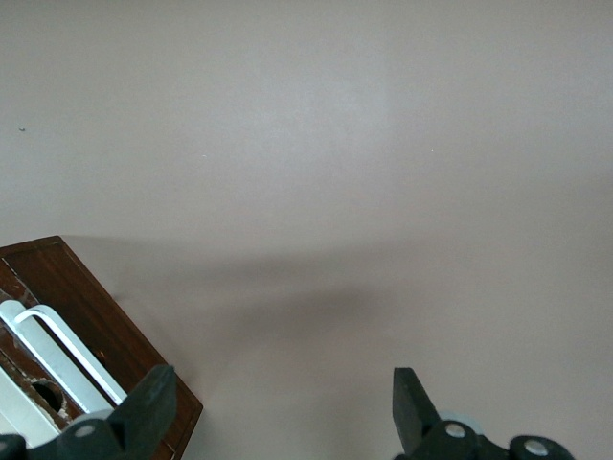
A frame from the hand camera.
Prompt: Work out how far the spot at pixel <173, 17> is from the camera's viewpoint.
Response: Close to 51.5 cm.

Prompt: Tell me how far it is between the spot at pixel <397, 67> and the spot at pixel <510, 119>.
Response: roughly 18.7 cm

Prompt: i need the depth for the spot at pixel <415, 196>
Response: Roughly 56.6 cm.

Prompt: depth from camera for the spot at pixel <248, 285>
Response: I'd say 58.8 cm.

Prompt: Taking depth into account, what's the distance between the spot at pixel <173, 17> and the spot at pixel <415, 196>?
Response: About 43.1 cm, straight-line.

